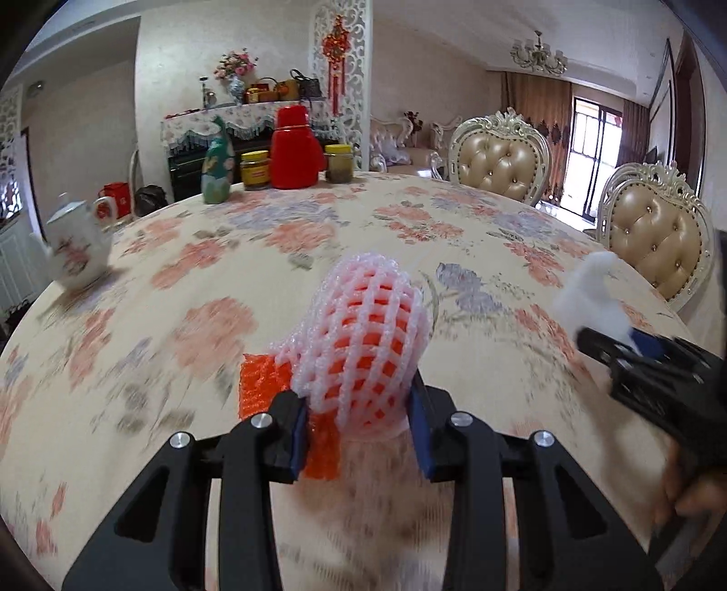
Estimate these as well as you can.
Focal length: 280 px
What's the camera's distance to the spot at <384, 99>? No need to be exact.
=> 290 cm.
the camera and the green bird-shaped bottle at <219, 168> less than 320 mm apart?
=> No.
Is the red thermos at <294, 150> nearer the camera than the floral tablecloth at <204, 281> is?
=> No.
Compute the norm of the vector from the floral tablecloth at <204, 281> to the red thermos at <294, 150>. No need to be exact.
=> 50 cm.
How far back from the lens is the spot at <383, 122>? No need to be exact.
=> 295 cm.
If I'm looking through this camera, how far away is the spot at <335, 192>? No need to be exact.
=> 66 cm.
